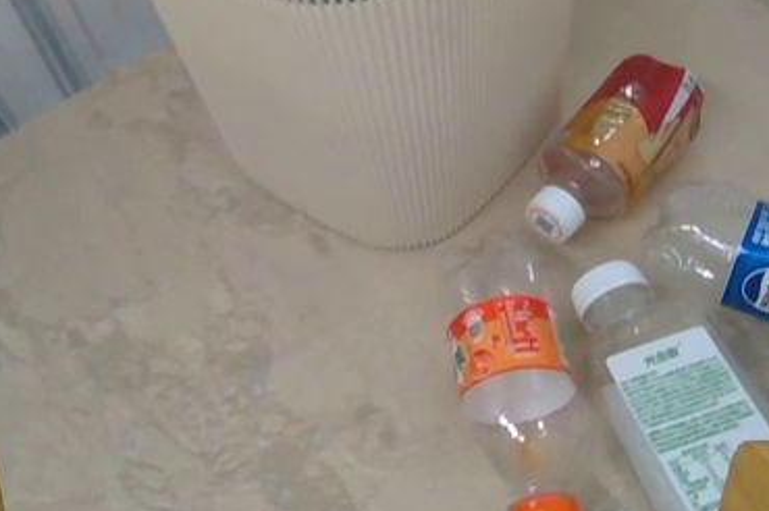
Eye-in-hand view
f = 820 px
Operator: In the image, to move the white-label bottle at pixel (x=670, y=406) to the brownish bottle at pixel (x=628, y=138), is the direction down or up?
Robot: Up.
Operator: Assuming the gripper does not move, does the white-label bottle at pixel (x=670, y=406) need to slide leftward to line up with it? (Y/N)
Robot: Y.
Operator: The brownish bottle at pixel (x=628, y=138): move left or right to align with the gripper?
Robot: Left.
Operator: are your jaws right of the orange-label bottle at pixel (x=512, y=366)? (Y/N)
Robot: N.
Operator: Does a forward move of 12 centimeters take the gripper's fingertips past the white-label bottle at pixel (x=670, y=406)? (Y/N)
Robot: N.
